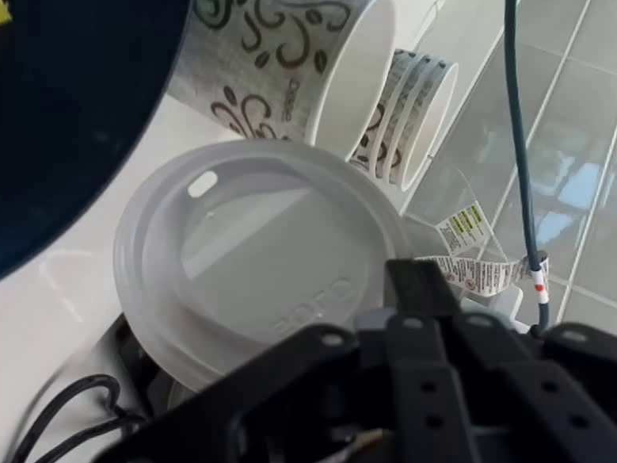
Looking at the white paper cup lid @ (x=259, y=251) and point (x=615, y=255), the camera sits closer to the white paper cup lid @ (x=259, y=251).
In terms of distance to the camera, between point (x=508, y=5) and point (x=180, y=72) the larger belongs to point (x=508, y=5).
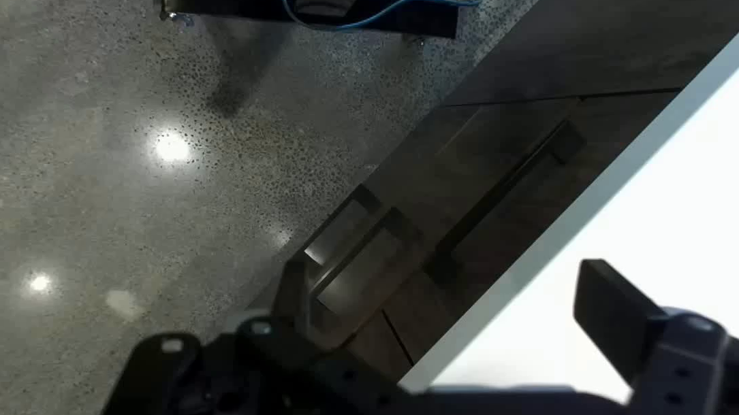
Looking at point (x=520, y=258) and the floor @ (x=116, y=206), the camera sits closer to point (x=520, y=258).
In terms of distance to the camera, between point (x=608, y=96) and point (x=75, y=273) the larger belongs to point (x=75, y=273).
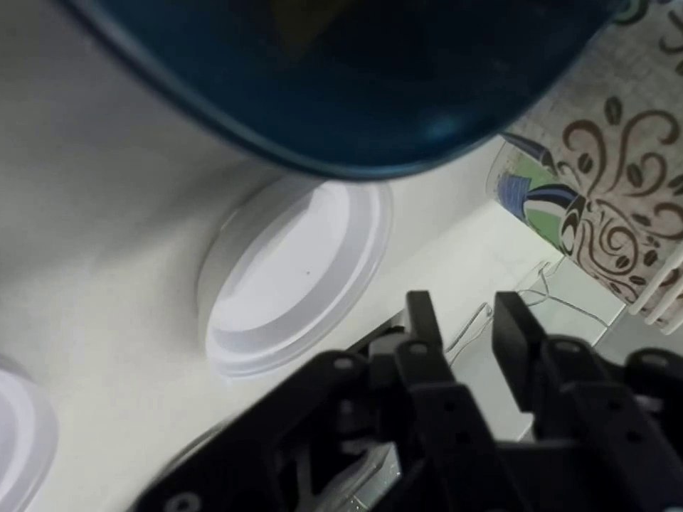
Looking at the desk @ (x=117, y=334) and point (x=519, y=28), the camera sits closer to point (x=519, y=28).
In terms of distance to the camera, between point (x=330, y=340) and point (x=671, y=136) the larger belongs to point (x=330, y=340).
